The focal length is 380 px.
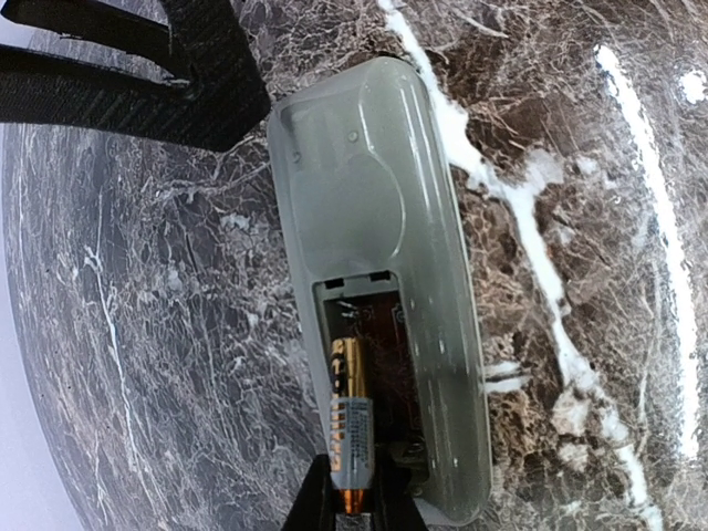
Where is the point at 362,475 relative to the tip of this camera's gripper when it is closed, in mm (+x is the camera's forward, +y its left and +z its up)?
(-18, -1, 9)

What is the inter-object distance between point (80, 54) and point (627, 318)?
1.223 ft

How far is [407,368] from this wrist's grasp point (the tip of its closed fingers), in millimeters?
32

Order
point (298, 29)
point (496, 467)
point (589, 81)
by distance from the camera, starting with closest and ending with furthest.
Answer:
point (589, 81) < point (496, 467) < point (298, 29)

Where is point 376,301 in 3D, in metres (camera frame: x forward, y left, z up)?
(0.091, -0.008, -0.008)

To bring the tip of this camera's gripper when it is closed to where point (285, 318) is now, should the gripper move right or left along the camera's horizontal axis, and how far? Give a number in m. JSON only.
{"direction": "left", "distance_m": 0.023}

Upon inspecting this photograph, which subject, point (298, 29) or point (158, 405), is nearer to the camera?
point (298, 29)

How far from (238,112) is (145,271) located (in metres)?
0.142

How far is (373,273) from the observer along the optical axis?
0.090 meters

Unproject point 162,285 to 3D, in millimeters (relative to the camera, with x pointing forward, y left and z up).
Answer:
(168, 88, -9)

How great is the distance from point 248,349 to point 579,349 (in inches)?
4.52

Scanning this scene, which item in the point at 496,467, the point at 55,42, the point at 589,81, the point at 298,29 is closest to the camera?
the point at 589,81

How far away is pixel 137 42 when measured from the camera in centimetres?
8.7

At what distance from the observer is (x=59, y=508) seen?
14.81 inches

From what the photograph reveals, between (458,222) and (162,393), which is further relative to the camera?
(162,393)

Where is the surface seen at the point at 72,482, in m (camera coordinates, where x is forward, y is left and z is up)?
(0.341, 0.347, -0.275)

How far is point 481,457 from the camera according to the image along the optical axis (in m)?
0.086

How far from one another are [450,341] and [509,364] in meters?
0.025

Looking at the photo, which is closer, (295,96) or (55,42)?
(295,96)

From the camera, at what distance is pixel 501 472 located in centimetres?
9.7

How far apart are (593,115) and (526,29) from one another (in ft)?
0.101

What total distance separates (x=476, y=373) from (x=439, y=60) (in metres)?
0.086

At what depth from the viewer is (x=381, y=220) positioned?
88 millimetres

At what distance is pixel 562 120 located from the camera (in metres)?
0.082

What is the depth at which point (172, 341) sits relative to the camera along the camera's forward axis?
168mm

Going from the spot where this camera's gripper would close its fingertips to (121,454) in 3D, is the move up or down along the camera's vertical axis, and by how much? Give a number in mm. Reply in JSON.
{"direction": "down", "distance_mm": 86}

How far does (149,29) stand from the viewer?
0.086m
